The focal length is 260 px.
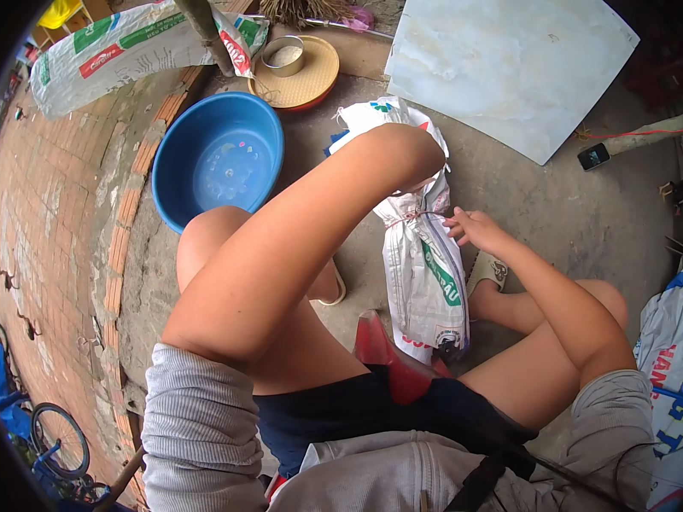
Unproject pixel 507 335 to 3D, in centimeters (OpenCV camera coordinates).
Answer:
(52.7, 25.9, 69.3)

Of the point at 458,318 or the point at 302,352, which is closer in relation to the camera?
the point at 302,352

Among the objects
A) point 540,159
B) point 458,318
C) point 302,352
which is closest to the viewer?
point 302,352

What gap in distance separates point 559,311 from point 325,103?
0.79 metres

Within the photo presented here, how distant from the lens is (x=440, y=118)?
69.2 cm

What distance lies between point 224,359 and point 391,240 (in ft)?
1.40

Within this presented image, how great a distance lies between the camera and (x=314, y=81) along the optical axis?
0.61 m

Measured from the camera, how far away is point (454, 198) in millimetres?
710

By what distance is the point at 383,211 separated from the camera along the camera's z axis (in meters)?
0.54

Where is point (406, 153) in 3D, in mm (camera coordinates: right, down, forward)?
(48, -77, 183)

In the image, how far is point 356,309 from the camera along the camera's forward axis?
29.17 inches

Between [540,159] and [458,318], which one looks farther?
[540,159]

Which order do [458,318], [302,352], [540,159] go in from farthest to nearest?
[540,159] → [458,318] → [302,352]

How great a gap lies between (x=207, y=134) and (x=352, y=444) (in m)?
0.85

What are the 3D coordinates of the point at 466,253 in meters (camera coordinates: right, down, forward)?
(0.376, -0.009, 0.733)

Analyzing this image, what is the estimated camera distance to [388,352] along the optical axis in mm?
453

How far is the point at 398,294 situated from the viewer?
56.8 cm

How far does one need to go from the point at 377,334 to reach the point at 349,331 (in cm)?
19.6

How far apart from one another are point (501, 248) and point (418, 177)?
0.23 m

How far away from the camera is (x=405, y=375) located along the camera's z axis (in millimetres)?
418

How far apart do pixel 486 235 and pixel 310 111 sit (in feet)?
2.10

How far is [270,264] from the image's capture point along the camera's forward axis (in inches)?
6.87

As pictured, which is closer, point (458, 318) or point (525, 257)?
point (525, 257)
